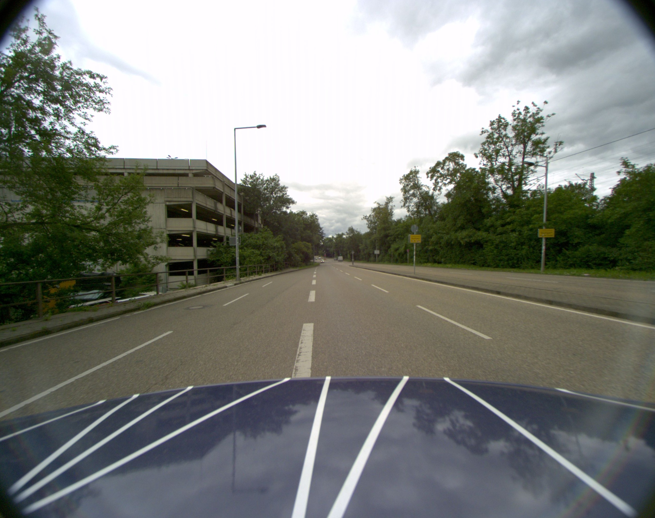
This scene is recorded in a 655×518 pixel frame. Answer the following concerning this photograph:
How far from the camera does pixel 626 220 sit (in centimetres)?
1296

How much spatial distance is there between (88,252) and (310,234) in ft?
148

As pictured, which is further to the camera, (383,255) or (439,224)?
(383,255)

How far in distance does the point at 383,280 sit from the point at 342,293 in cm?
598

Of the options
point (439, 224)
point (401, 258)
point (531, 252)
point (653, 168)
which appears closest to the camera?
point (653, 168)

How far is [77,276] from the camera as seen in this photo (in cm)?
986

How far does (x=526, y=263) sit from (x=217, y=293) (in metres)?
22.6

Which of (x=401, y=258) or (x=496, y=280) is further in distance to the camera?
(x=401, y=258)

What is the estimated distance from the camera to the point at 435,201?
37719 millimetres

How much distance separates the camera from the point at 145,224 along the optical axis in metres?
9.40

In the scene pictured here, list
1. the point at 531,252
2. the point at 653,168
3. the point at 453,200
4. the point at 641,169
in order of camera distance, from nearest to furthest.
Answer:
the point at 641,169 < the point at 653,168 < the point at 531,252 < the point at 453,200

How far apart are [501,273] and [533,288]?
8708 mm

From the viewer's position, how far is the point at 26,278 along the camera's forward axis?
7008 mm

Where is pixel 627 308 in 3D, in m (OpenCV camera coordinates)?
(7.37, 1.17, 5.69)

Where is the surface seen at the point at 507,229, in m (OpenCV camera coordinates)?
(15.30, -2.79, 19.71)

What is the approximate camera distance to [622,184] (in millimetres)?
12440

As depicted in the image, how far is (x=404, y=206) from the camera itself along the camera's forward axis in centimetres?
3924

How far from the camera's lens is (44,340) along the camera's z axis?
5.36 metres

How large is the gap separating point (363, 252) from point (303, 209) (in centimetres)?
2567

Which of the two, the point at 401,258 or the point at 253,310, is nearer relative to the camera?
the point at 253,310

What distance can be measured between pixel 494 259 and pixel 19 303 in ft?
95.9

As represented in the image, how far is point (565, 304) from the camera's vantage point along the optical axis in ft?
21.1

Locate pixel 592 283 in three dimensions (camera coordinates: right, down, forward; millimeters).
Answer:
(12668, 1030, 11051)
